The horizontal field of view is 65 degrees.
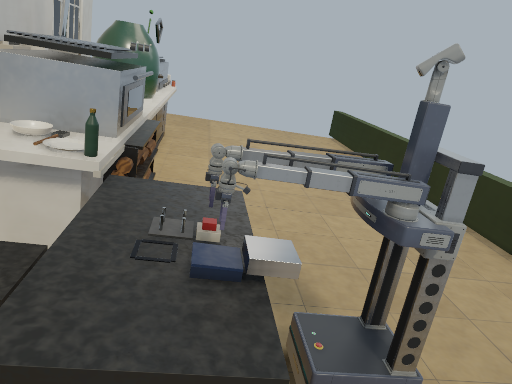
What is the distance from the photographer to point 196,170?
5.648 m

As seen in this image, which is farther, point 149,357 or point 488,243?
point 488,243

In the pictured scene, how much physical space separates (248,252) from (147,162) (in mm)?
2122

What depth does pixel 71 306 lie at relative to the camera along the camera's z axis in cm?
125.4

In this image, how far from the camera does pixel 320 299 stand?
295.1 cm

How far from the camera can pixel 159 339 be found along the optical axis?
118.0 centimetres

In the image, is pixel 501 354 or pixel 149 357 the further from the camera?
pixel 501 354

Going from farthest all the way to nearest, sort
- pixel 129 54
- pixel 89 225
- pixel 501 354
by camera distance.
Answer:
pixel 129 54
pixel 501 354
pixel 89 225

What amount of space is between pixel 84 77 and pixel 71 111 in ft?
0.788

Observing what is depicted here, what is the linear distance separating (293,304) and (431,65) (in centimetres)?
182.1

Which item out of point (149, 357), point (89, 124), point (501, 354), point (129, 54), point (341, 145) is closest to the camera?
point (149, 357)

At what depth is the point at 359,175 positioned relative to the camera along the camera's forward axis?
1.602 metres

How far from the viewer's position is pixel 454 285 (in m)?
3.551

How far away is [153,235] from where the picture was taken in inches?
71.26

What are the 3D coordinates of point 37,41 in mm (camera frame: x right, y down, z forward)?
(-1384, -953, 2541)

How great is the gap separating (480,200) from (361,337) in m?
3.803

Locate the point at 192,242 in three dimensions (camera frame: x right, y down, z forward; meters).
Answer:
(-0.288, 0.229, 1.819)

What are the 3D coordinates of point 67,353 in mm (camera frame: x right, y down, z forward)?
(-502, 430, 1069)

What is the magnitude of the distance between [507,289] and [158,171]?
4.105 m

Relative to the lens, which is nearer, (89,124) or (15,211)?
(89,124)

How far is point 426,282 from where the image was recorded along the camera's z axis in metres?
1.777

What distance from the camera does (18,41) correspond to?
2.529m

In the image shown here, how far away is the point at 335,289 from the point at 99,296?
217.1 cm
